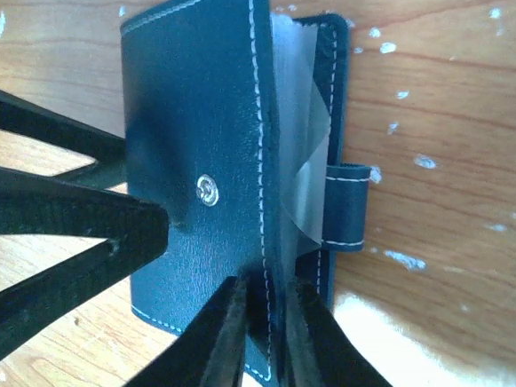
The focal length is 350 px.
**If the small navy strap seen at (347, 180) were nudged slightly to the left in the image, would the gap between it and the metal snap seen at (207, 189) in the photo shrink?
(A) yes
(B) no**
A

**Suppose someone rolled the small navy strap seen at (347, 180) directly at the metal snap seen at (207, 189). Would it head toward the right or left of the photo?
(A) left
(B) right**
A

